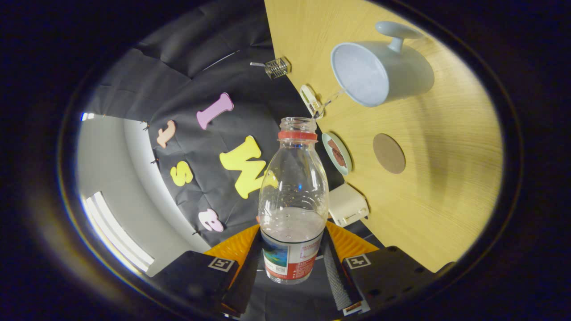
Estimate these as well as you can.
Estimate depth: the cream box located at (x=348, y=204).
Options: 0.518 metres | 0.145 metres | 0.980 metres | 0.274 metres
0.518 metres
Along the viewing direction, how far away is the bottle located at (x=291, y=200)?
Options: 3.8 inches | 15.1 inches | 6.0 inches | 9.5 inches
3.8 inches
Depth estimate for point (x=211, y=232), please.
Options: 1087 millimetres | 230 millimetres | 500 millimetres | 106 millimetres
1087 millimetres
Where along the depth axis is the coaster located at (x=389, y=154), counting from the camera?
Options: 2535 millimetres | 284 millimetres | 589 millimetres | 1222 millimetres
284 millimetres
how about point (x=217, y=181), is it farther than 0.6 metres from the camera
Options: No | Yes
Yes
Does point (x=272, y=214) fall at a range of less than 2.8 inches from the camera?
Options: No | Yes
No
